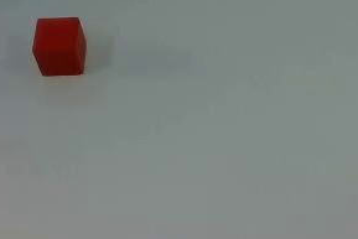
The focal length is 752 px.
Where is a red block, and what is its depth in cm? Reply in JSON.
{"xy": [59, 46], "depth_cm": 50.7}
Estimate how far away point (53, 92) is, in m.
0.51
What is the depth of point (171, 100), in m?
0.51
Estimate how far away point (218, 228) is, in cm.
44.0
